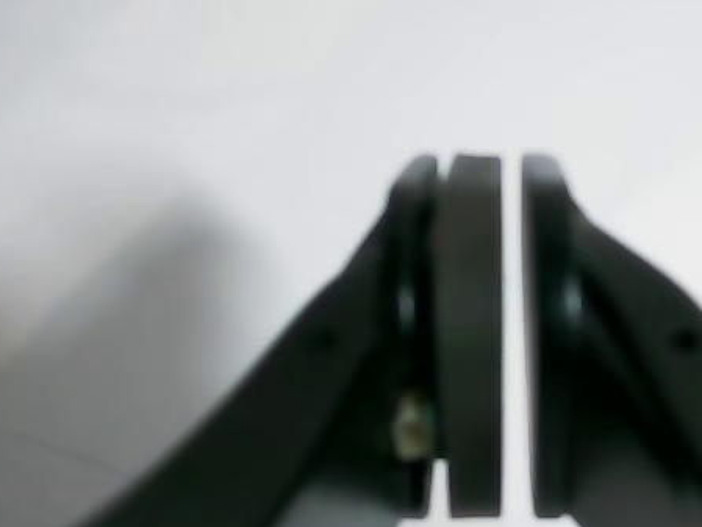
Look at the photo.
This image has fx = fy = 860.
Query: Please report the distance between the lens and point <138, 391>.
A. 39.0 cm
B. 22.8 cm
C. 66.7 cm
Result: B. 22.8 cm
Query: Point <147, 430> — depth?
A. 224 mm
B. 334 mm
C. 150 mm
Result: A. 224 mm
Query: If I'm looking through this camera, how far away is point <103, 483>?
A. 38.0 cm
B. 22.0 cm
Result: B. 22.0 cm
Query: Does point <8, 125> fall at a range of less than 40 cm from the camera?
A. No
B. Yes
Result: B. Yes
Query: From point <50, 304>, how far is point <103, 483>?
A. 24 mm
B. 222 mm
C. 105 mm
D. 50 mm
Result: D. 50 mm
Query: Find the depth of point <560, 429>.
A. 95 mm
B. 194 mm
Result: A. 95 mm
